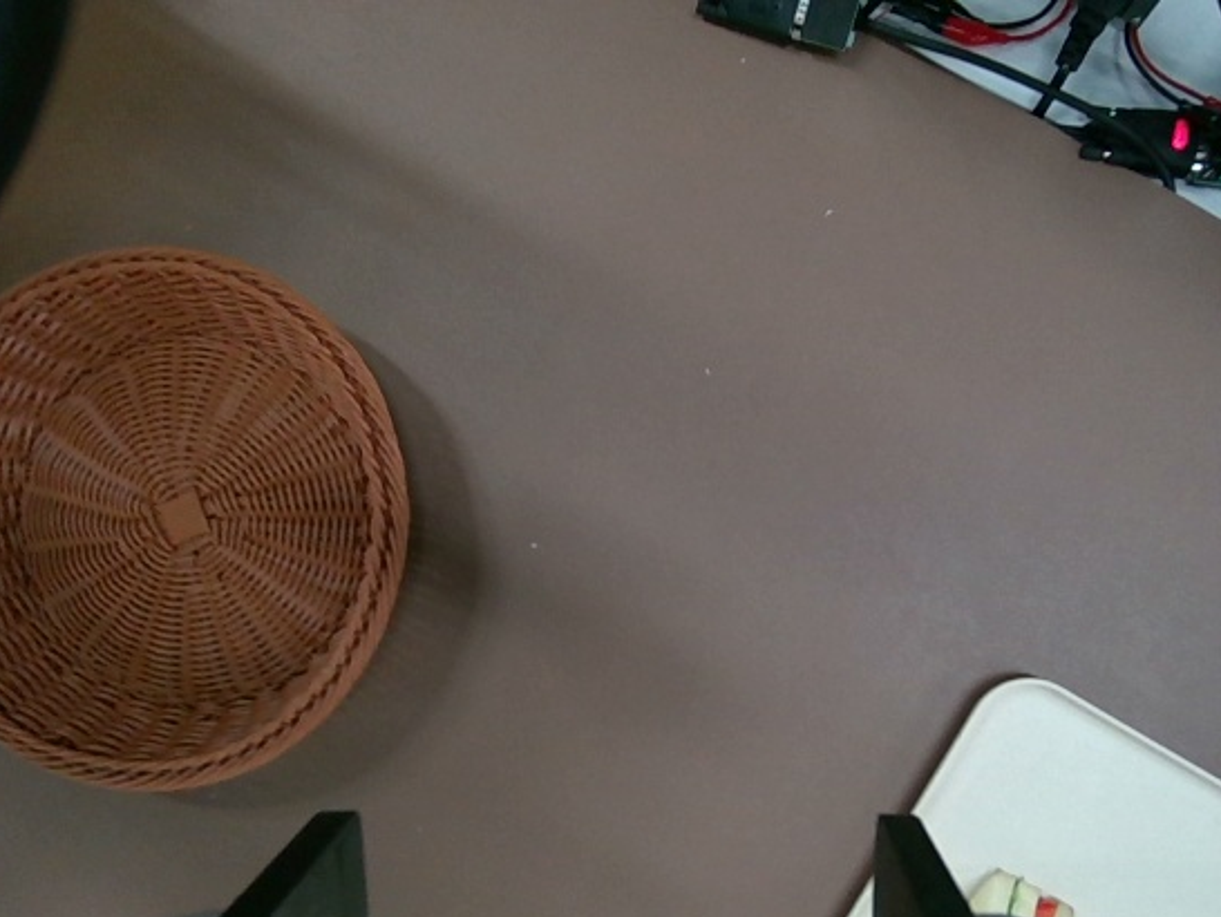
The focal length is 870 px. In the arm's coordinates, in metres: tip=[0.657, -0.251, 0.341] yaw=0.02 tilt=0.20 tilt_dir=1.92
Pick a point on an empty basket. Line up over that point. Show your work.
Empty basket: at (173, 515)
Spot straight below the gripper: (705, 654)
Error right in the image ≈ -0.307 m
Error up in the image ≈ 0.083 m
Image right, in the arm's axes = (cos(yaw), sin(yaw)) = (cos(0.02), sin(0.02)) = (1.000, 0.020)
Image up, in the arm's axes = (-sin(yaw), cos(yaw)) = (-0.020, 1.000)
Move = error right × image right + error up × image up = -0.307 × (1.000, 0.020) + 0.083 × (-0.020, 1.000) = (-0.309, 0.077) m
Goal = tip + move = (0.657, -0.251) + (-0.309, 0.077) = (0.348, -0.174) m
Length of the move = √((-0.309)² + 0.077²) = 0.318 m
Lined up already (within 0.02 m)? 0.318 ≥ 0.02, so no
